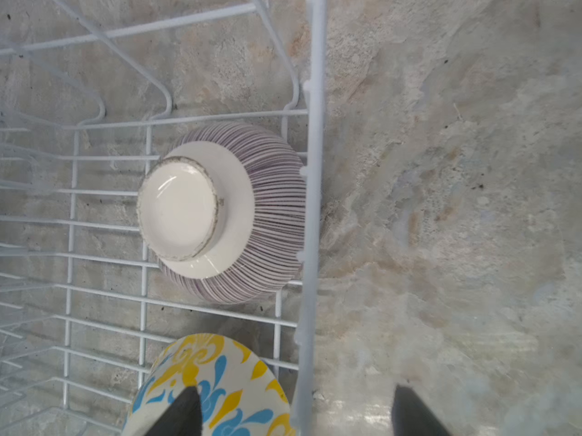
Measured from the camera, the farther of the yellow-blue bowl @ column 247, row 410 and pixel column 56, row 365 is pixel column 56, row 365.
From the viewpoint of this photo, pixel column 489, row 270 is 17.9 cm away.
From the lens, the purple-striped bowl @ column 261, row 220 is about 16.0 cm away.
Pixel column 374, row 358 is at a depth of 20.0 cm.
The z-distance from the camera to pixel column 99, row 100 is 28.6 cm.
